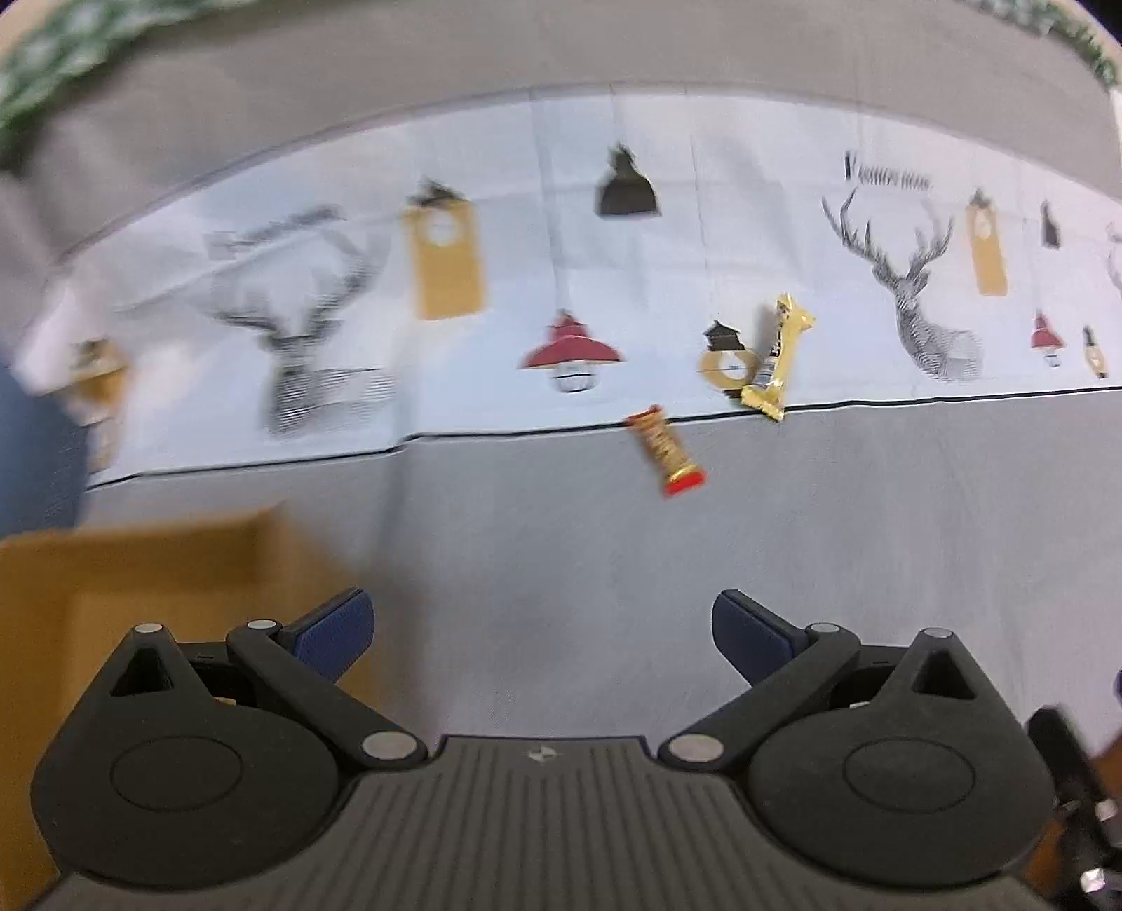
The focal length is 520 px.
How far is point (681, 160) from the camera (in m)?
0.393
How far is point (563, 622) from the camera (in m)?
0.320
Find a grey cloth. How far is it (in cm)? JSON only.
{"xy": [841, 533], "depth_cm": 33.9}
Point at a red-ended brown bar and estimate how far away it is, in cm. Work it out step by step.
Position in the image: (663, 453)
Edges: (644, 410), (688, 490)
Span in pixels = √((688 - 644)² + (490 - 410)²) = 91 px
Physical span ≈ 6.9 cm
Depth = focal length × physical span / span in pixels = 520 × 6.9 / 91 = 39.4 cm
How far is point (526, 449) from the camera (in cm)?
38.2
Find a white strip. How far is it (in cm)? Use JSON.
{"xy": [491, 233], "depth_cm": 42.4}
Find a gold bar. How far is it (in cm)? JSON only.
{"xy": [778, 358], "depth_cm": 38.3}
